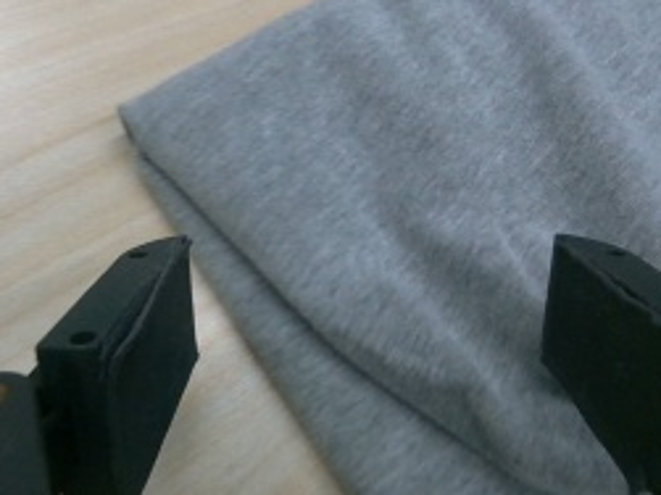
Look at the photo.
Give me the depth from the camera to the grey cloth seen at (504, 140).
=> approx. 156 mm
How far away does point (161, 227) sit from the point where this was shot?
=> approx. 143 mm
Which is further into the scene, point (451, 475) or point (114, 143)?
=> point (114, 143)
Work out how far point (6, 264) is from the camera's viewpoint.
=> approx. 131 mm
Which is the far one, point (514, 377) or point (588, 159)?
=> point (588, 159)
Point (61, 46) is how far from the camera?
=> approx. 163 mm
